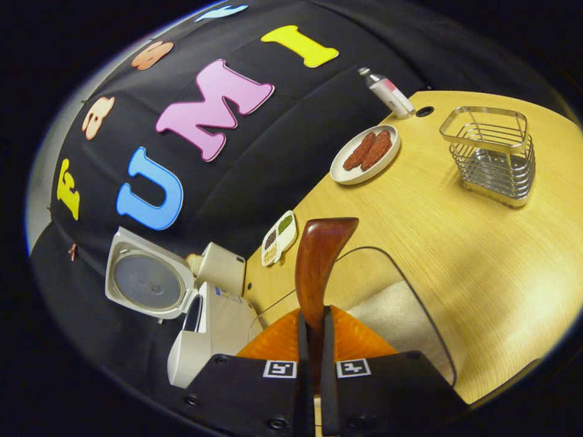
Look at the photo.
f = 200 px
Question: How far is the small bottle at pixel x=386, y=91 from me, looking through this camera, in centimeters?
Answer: Approximately 32.2 cm.

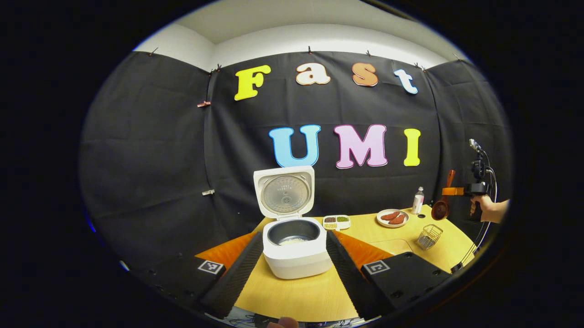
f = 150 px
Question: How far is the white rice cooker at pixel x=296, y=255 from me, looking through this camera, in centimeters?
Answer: Approximately 34.2 cm.

